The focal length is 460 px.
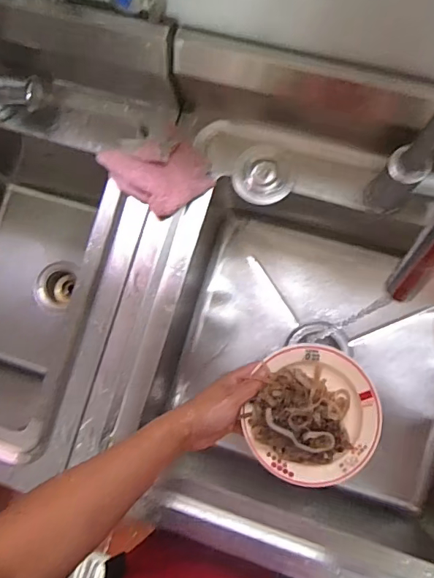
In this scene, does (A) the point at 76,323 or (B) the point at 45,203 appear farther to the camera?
(B) the point at 45,203

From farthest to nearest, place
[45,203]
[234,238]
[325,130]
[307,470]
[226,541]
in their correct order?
1. [45,203]
2. [234,238]
3. [325,130]
4. [226,541]
5. [307,470]

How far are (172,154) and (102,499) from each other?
0.414 m

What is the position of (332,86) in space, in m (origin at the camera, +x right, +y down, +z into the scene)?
(0.154, -0.269, 0.609)

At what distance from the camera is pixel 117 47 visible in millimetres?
523

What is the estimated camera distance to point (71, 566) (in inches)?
15.24

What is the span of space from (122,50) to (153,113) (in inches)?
4.41

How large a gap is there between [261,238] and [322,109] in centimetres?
23.4

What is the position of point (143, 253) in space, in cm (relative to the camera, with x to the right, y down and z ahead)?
(-9.8, -4.7, 61.1)

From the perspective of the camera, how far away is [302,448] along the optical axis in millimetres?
478

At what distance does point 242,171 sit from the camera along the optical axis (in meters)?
0.600

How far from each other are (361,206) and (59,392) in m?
0.466

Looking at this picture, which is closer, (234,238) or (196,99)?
(196,99)

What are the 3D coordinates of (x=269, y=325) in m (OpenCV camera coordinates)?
(0.090, 0.061, 0.779)

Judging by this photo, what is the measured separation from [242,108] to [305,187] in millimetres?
140

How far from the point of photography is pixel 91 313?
59.8 centimetres

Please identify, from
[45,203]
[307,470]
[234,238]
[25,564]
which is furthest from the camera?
[45,203]

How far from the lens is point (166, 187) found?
0.590 m

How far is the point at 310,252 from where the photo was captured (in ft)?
2.569

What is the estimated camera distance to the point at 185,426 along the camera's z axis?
1.591 feet

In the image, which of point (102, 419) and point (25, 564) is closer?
point (25, 564)

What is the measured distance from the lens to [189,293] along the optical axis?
755mm

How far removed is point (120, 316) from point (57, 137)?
0.276 metres
